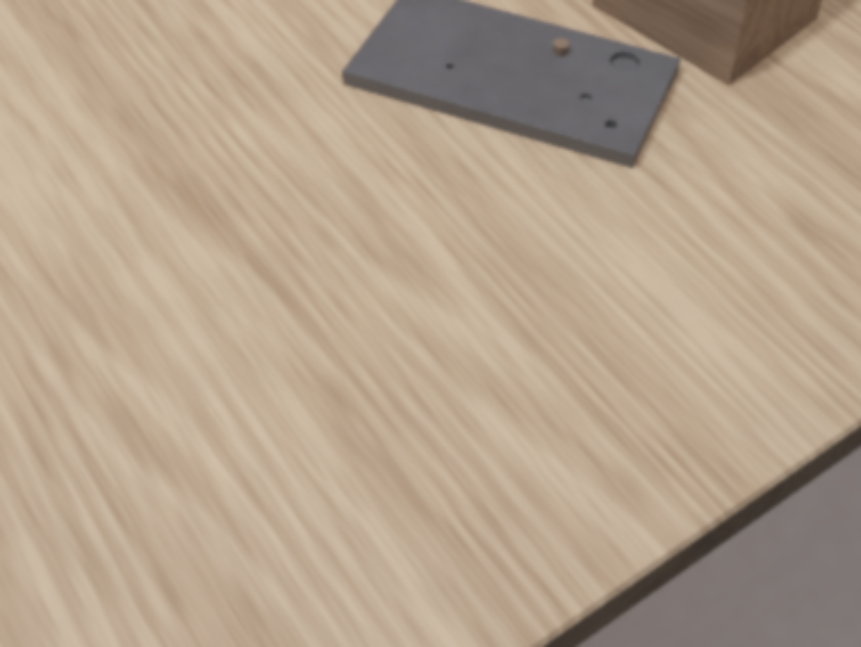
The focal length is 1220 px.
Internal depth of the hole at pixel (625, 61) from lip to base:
0.2 inches
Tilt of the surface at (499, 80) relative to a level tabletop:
0 degrees
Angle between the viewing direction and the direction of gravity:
39 degrees
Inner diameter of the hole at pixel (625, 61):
0.7 inches
